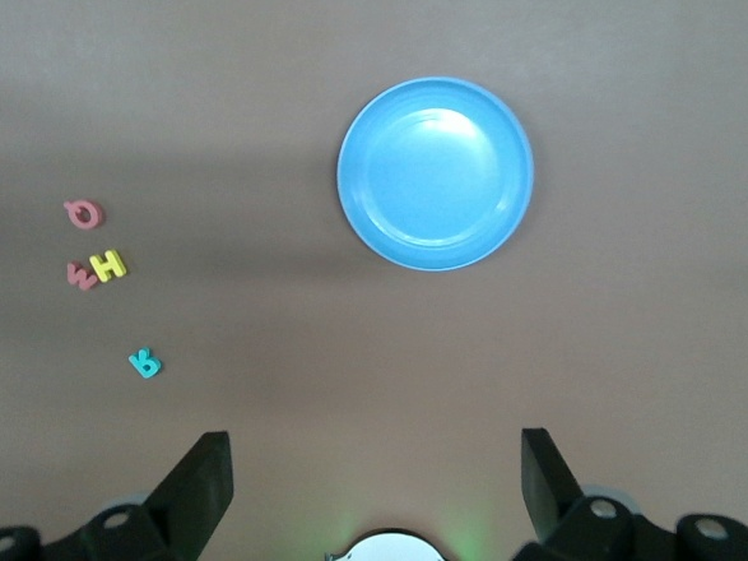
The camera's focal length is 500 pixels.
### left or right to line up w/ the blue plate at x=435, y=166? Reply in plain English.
Looks like right.

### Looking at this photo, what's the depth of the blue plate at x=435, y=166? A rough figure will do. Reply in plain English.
I'd estimate 52 cm.

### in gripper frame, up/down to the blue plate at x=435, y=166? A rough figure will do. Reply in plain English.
Offset is 11 cm up.

